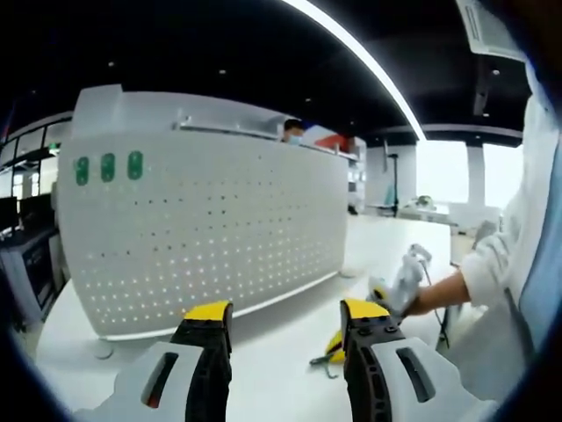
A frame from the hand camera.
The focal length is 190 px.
Q: From where this photo was taken, how far away is the white perforated mounting plate seen at (210, 237)? Use a full sentence.
A: The camera sees the white perforated mounting plate seen at (210, 237) at a depth of 31 cm.
Q: Would you say the surface at (230, 102) or the hook seen at (320, 359) is farther from the camera? Use a full sentence.
A: Comparing how far the surface at (230, 102) and the hook seen at (320, 359) are from the camera, the farther is the surface at (230, 102).
Q: what depth is the surface at (262, 179) at
Use a full sentence.
A: The surface at (262, 179) sits 37 cm from the camera.
Q: what depth is the surface at (248, 178) at
Use a full sentence.
A: Along the camera's viewing axis, the surface at (248, 178) is 35 cm out.
Q: How far is the surface at (141, 273) away from the hook seen at (320, 359)? Use a full sentence.
A: The distance of the surface at (141, 273) from the hook seen at (320, 359) is about 33 cm.
Q: Which is at a greater distance from the camera, the surface at (141, 273) or the surface at (290, 238)? Use a full sentence.
A: Seen from the camera, of the surface at (141, 273) and the surface at (290, 238) the further one is the surface at (290, 238).
